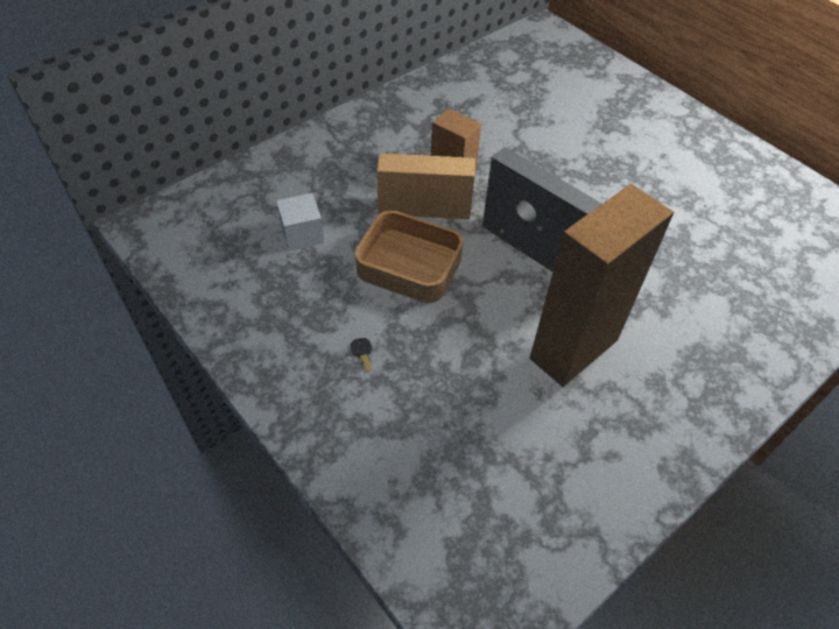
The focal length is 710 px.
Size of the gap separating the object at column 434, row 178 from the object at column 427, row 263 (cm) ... 3
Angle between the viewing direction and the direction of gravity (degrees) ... 37
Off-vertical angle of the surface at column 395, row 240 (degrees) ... 90
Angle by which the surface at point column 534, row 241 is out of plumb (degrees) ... 0
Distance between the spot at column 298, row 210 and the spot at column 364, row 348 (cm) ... 23
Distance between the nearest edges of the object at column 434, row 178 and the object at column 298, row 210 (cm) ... 9
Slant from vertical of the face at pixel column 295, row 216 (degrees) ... 90
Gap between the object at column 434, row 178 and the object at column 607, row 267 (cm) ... 23
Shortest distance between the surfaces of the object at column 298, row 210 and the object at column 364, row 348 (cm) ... 18
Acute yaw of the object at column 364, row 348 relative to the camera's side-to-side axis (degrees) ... 73
